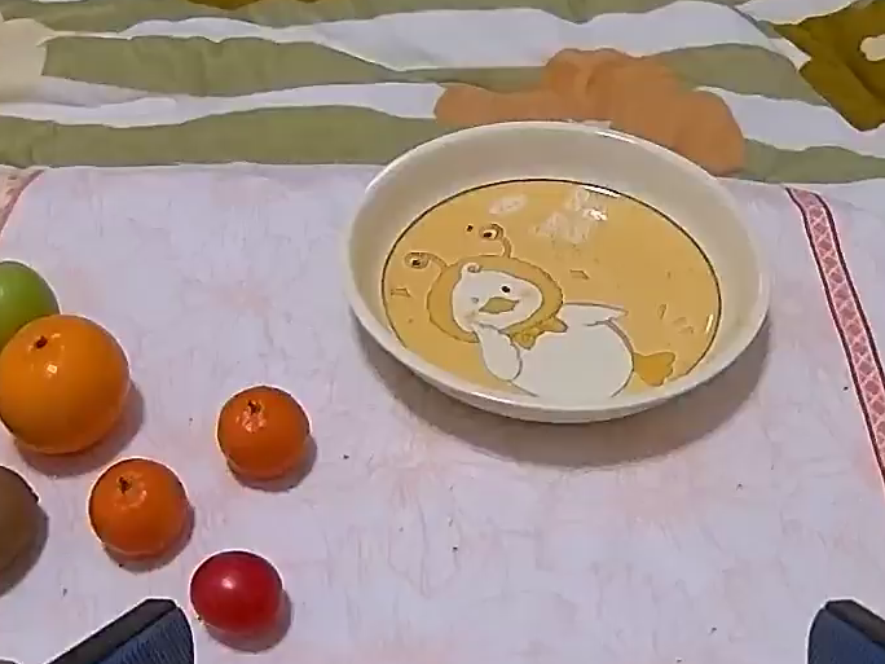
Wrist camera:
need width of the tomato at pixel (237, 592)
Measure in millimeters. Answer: 34
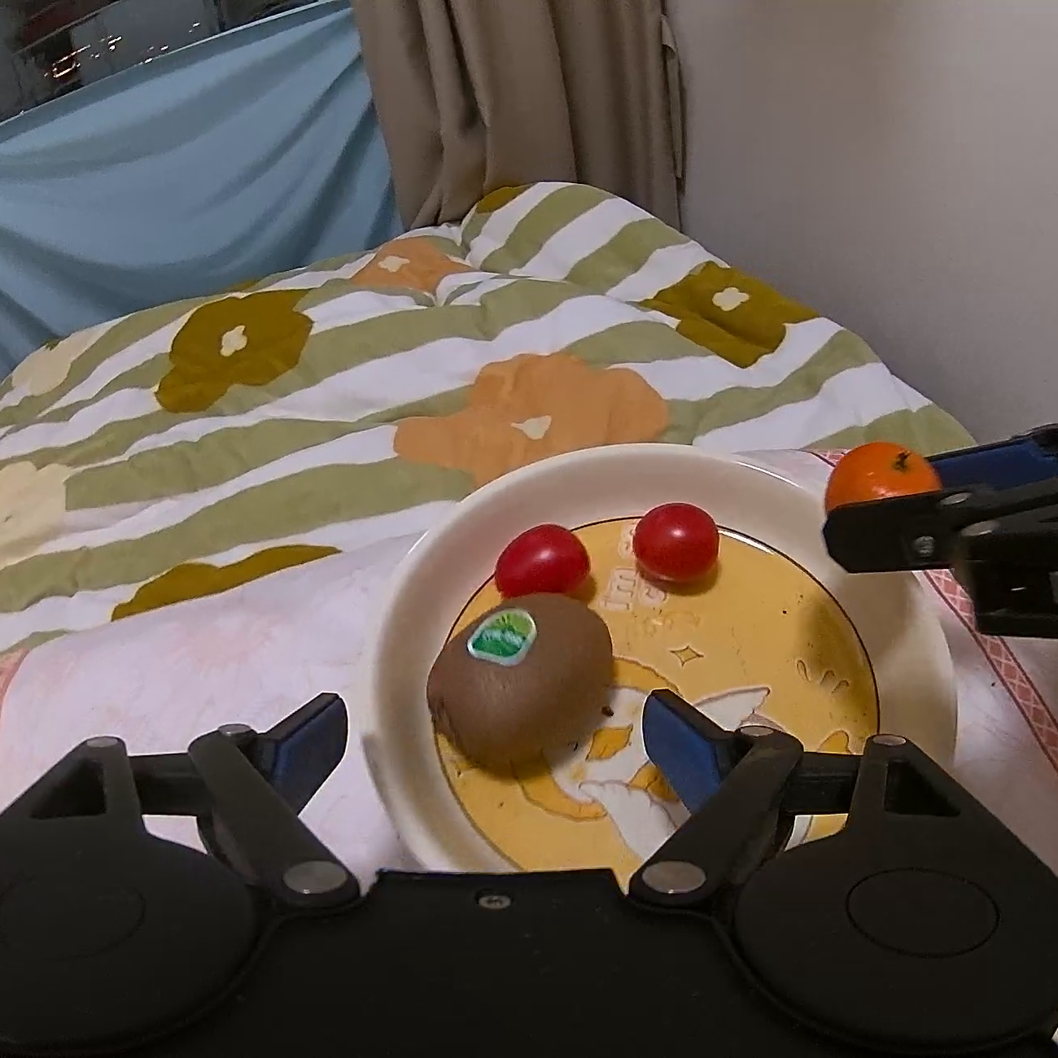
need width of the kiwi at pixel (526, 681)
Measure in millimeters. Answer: 59
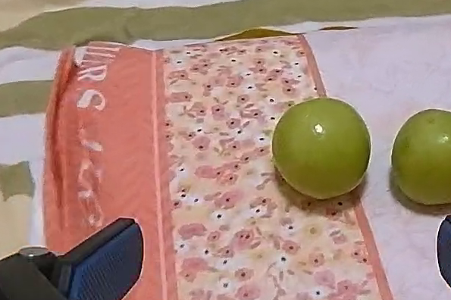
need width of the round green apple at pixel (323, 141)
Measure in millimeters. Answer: 54
